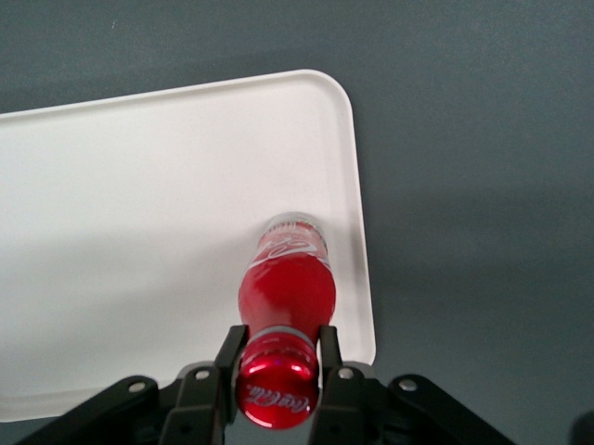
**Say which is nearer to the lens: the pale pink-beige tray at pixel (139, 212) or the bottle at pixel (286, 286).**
the bottle

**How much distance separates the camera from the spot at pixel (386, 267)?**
30.7 cm

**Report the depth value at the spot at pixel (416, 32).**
26.5 cm

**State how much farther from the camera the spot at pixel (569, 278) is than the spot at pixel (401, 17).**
4.8 cm

